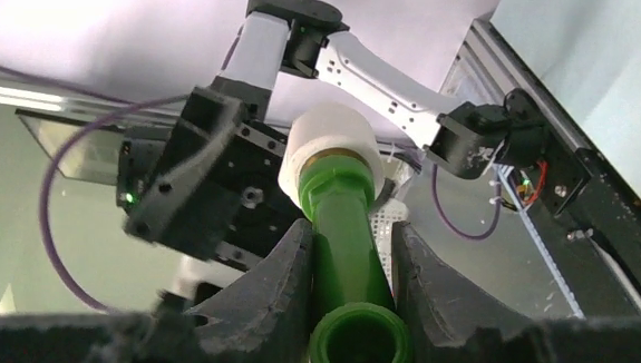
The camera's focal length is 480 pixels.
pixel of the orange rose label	no orange rose label in view
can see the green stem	true
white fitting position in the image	<336, 127>
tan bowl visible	false
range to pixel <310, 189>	7 inches
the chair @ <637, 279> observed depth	not in the image
